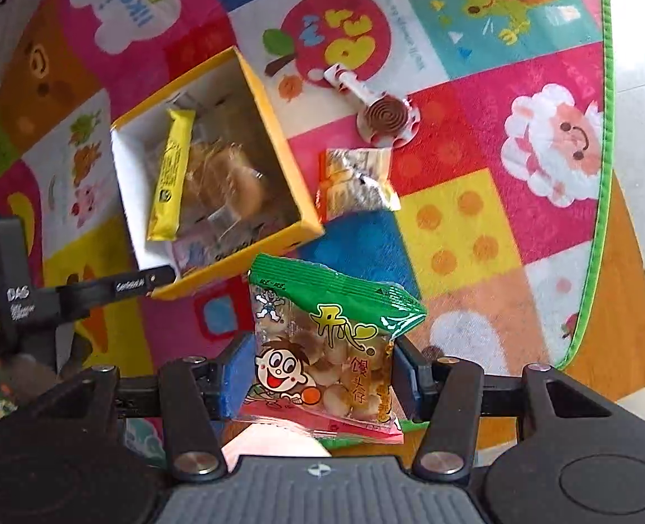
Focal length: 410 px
Pixel (63, 369) lies at roughly 260 mm from the camera.
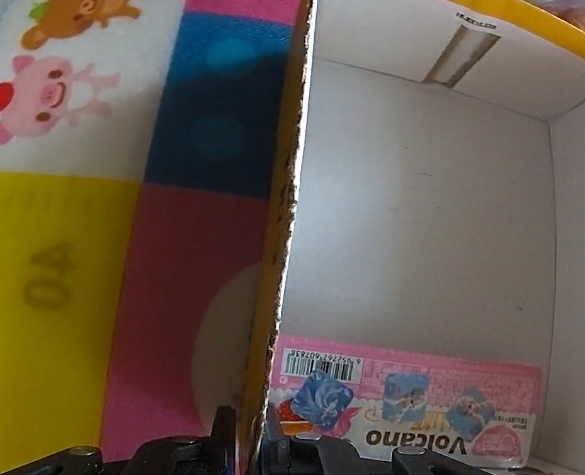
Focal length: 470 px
Pixel (69, 100) lies at roughly 202 mm from the camera.
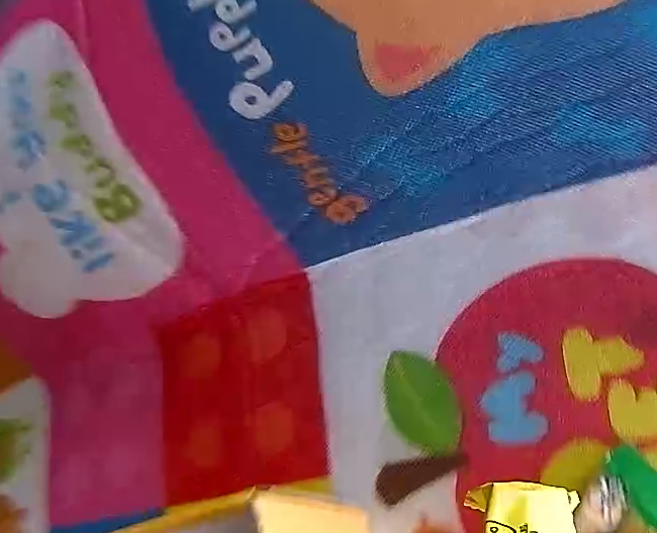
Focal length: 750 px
Pixel (374, 440) lies at roughly 304 mm from the camera.
